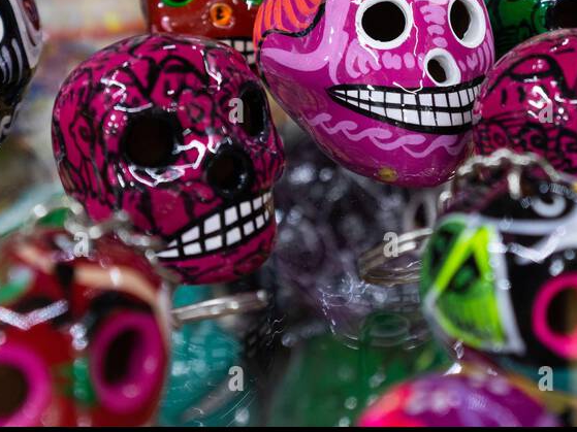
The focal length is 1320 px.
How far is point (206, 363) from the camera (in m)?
0.303
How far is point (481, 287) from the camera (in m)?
0.253
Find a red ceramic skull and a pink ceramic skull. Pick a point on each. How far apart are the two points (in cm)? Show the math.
Red ceramic skull: pixel (173, 152), depth ≈ 30.8 cm
Pink ceramic skull: pixel (378, 55), depth ≈ 32.5 cm
Offset in the image plane ≈ 5.2 cm
Depth offset = 32.5 − 30.8 = 1.7 cm
Straight-line distance = √(offset in the image plane² + depth offset²) = √(5.2² + 1.7²) = 5.5 cm
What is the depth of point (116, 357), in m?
0.249
